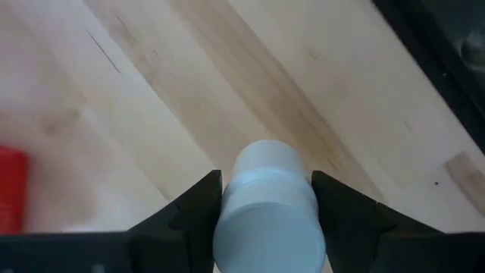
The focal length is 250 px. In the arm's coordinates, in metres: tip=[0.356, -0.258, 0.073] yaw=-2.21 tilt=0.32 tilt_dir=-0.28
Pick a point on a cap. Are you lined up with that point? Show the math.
Cap: at (267, 227)
Where the gripper would land: (267, 181)
Error right in the picture ≈ 0.000 m
Error up in the picture ≈ -0.007 m
Picture right, in the arm's axes = (cos(yaw), sin(yaw)) = (cos(-2.21), sin(-2.21)) = (-0.597, -0.803)
Picture up, in the arm's axes = (-sin(yaw), cos(yaw)) = (0.803, -0.597)
Move = error right × picture right + error up × picture up = 0.000 × (-0.597, -0.803) + (-0.007) × (0.803, -0.597) = (-0.006, 0.004) m
New position = tip + move = (0.356, -0.258) + (-0.006, 0.004) = (0.350, -0.254) m
Distance to move = √((-0.006)² + 0.004²) = 0.007 m
Lined up (within 0.02 m)? 0.007 < 0.02, so yes
